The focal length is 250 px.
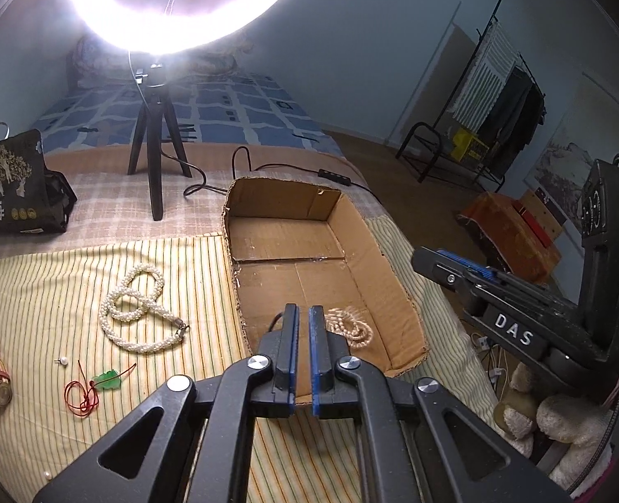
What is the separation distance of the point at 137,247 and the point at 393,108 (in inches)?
81.99

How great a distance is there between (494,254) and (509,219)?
0.242 meters

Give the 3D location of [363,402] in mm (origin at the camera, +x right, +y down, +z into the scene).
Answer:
(16, 44, 63)

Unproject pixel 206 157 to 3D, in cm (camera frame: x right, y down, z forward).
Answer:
(-19.0, -17.4, 42.4)

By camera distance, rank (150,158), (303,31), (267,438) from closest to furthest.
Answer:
(267,438) < (150,158) < (303,31)

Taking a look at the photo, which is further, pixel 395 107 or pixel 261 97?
pixel 395 107

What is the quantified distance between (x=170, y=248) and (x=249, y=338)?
0.470ft

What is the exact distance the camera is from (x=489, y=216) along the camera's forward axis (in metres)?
1.296

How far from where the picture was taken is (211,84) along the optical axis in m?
0.813

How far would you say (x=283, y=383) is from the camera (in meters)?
0.075

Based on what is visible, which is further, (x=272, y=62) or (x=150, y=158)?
(x=272, y=62)

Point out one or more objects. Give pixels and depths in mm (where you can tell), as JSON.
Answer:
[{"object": "thin dark ring", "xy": [275, 319]}, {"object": "green pendant", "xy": [99, 383]}, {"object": "tripod", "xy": [155, 152], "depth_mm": 264}, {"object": "single loose bead", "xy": [46, 475]}]

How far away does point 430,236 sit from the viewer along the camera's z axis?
1222mm

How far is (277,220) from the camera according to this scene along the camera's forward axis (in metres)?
0.361

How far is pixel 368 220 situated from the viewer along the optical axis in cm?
44.1

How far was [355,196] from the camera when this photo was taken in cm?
49.8

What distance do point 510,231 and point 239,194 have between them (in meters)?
1.540

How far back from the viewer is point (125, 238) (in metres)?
0.257
